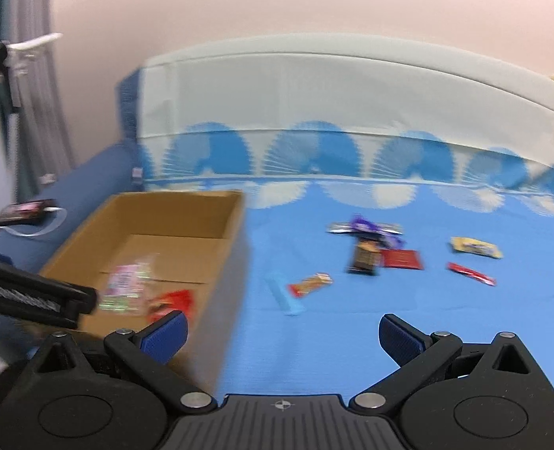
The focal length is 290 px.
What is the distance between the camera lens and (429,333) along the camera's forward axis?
0.392 meters

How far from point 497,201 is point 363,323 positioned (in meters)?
0.619

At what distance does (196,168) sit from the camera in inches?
33.12

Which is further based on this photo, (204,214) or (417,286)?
(204,214)

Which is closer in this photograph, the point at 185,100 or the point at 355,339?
the point at 355,339

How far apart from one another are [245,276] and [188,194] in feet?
0.639

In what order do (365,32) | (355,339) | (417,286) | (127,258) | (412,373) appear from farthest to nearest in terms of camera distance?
1. (365,32)
2. (127,258)
3. (417,286)
4. (355,339)
5. (412,373)

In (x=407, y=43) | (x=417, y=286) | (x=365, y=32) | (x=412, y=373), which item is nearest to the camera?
(x=412, y=373)

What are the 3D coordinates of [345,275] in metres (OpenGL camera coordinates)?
(0.123, -0.090, -0.521)

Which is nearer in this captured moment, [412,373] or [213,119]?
[412,373]

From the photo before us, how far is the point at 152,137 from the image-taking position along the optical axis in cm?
79.7

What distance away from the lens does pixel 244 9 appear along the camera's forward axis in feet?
2.504

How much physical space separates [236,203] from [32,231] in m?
0.414

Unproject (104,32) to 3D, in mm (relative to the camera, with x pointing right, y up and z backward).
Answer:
(-648, 737, -797)

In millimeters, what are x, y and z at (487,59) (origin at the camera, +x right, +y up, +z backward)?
(647, 534, -643)

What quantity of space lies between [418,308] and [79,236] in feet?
1.976

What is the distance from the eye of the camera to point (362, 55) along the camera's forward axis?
2.283ft

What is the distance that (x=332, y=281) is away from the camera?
0.509m

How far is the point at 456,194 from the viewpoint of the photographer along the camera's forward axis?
2.408 feet

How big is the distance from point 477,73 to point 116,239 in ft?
3.526

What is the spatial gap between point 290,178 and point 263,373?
1.907 feet

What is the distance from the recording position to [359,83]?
72.5cm

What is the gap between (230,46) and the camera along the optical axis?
719 mm
